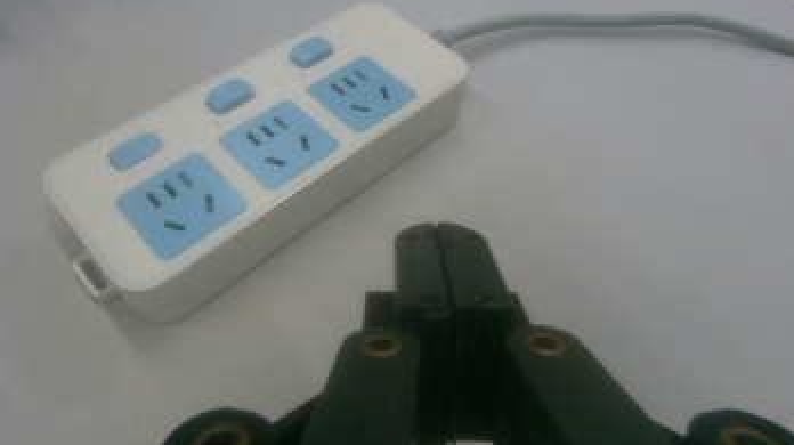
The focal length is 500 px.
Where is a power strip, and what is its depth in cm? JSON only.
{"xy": [199, 185], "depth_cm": 17.4}
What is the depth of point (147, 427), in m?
0.16
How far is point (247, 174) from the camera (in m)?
0.18
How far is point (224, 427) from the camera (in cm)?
6.0
